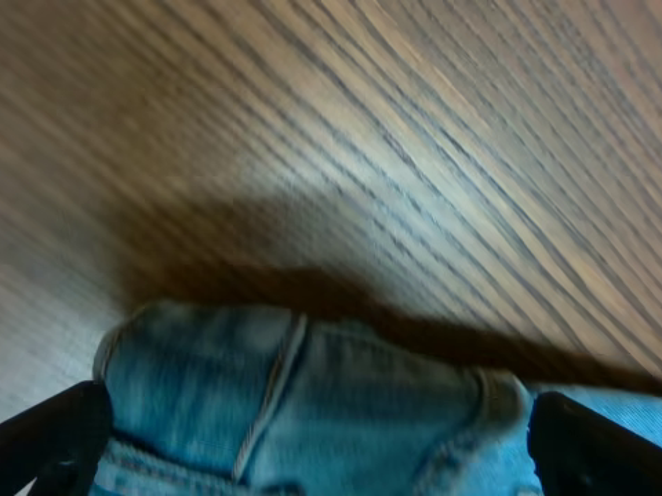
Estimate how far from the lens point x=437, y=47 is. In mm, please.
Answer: I'd estimate 119 millimetres.
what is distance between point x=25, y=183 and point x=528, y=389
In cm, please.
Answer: Just about 16.0 centimetres.
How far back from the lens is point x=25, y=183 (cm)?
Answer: Looks like 10.7 centimetres.
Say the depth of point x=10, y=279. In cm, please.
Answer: Point x=10, y=279 sits about 11.2 centimetres away.
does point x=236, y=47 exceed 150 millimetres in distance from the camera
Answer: no
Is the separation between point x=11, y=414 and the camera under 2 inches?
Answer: no
